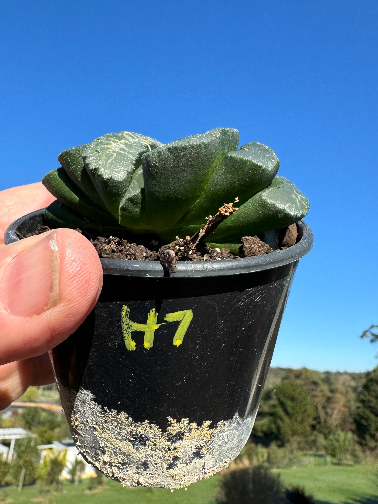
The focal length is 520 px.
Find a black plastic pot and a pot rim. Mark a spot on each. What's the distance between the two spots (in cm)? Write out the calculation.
Black plastic pot: pixel (171, 361), depth ≈ 10.1 cm
Pot rim: pixel (193, 266), depth ≈ 9.5 cm
Difference across the image ≈ 1.9 cm
Depth difference = 10.1 − 9.5 = 0.6 cm
Straight-line distance = √(difference across the image² + depth difference²) = √(1.9² + 0.6²) = 2.0 cm
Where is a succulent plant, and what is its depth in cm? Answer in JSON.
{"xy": [173, 186], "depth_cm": 10.1}
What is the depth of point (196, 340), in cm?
10.1
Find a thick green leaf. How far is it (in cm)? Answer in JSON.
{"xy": [264, 211], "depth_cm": 10.7}
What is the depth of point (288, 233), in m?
0.12
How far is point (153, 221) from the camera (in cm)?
10.7
